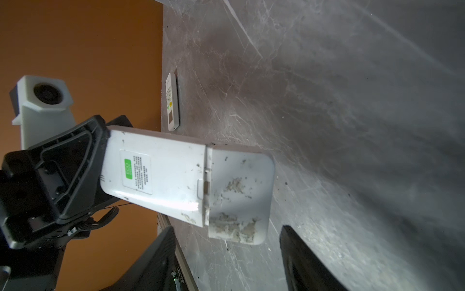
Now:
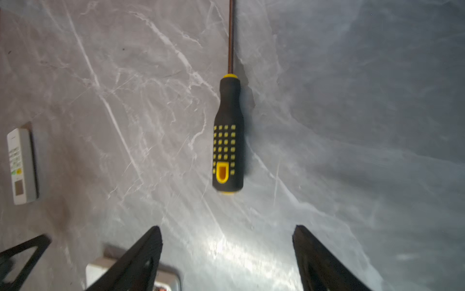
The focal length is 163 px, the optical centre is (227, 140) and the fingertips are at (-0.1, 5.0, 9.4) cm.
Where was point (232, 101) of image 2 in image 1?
out of view
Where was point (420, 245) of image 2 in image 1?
out of view
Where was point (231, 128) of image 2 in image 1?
out of view
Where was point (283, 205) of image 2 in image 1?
out of view
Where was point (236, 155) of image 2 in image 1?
out of view
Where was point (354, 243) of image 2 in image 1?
out of view
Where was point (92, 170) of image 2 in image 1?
[213, 78]
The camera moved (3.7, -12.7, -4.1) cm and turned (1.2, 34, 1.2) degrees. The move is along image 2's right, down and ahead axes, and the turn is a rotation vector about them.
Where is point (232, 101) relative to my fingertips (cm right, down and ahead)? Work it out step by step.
Match in image 1: out of view, so can't triangulate
Depth ~ 13.9 cm
Right of the camera ~ 0.5 cm
Down from the camera ~ -3.1 cm
Offset = (right, down, depth) - fingertips = (0.5, -3.1, 13.9) - (-0.1, 5.0, 9.4) = (0.6, -8.1, 4.5) cm
Would the fingertips close on that exact spot? no
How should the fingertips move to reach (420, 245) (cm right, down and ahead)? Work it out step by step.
Match in image 1: out of view, so can't triangulate
Depth ~ 10.7 cm
Right of the camera ~ 12.7 cm
Down from the camera ~ 6.4 cm
Offset = (right, down, depth) - fingertips = (12.7, 6.4, 10.7) - (-0.1, 5.0, 9.4) = (12.8, 1.4, 1.3) cm
Would the fingertips close on that exact spot? no
